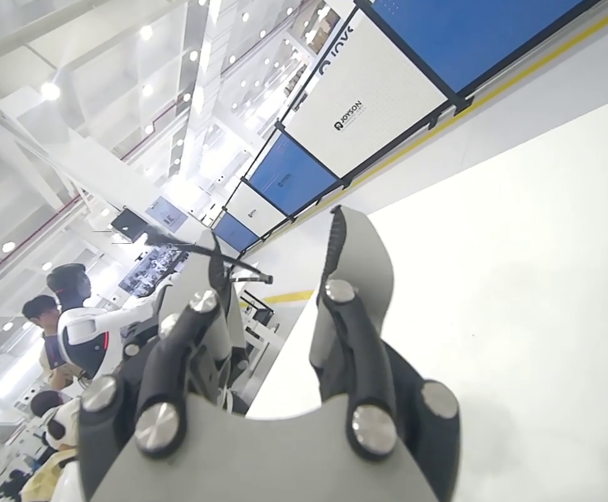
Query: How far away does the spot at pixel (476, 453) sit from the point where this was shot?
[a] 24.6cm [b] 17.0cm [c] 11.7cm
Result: [a] 24.6cm
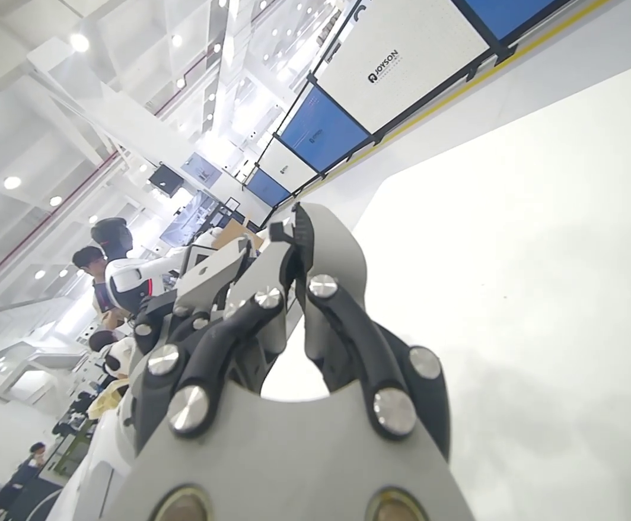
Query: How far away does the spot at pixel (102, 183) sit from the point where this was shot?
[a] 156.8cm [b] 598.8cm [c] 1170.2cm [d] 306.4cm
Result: [b] 598.8cm
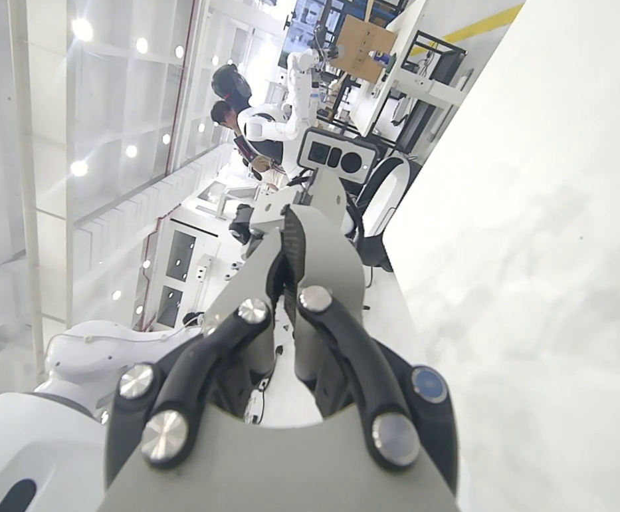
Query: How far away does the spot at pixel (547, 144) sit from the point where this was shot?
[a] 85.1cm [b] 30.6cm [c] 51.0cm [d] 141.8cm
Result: [b] 30.6cm
